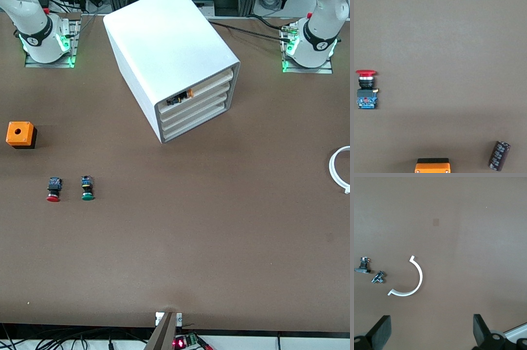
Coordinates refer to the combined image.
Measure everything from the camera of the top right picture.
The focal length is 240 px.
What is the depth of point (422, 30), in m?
0.49
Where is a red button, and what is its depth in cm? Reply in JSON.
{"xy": [366, 90], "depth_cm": 48.3}
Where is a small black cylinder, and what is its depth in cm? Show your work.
Position in the image: (499, 156)
Edges: (493, 170), (504, 141)
Apparent size = √((504 - 493)² + (170 - 141)²) = 31 px
Physical size ≈ 6.7 cm
Depth = focal length · physical size / apparent size = 240 · 6.7 / 31 = 51.9 cm
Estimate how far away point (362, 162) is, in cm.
54.3
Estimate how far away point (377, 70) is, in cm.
50.1
